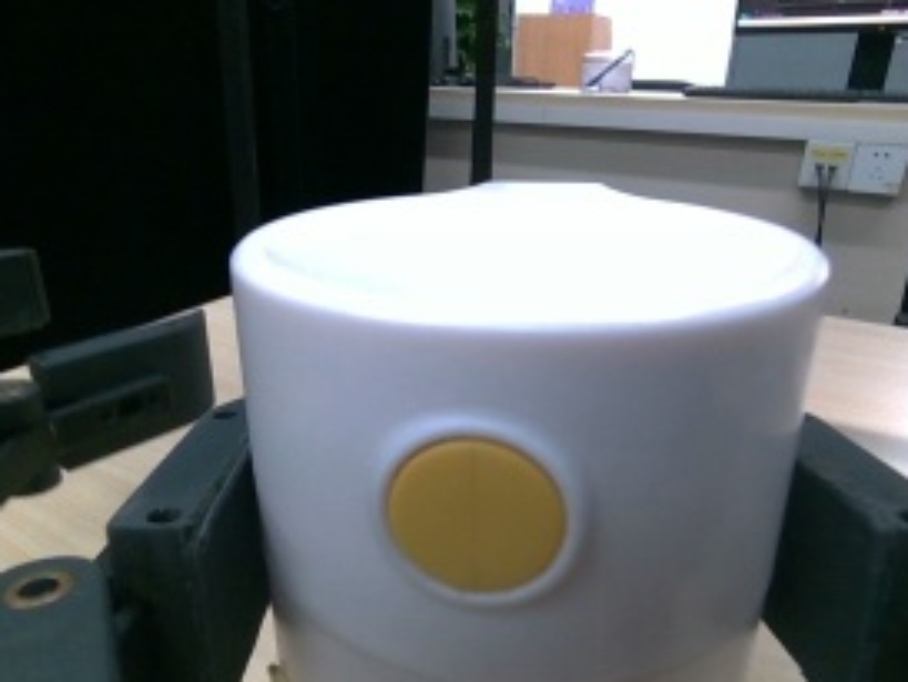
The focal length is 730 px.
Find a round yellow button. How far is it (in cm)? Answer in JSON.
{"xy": [477, 494], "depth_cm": 6.0}
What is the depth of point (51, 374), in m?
0.13
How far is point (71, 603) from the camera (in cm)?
6.3
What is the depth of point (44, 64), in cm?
116.7
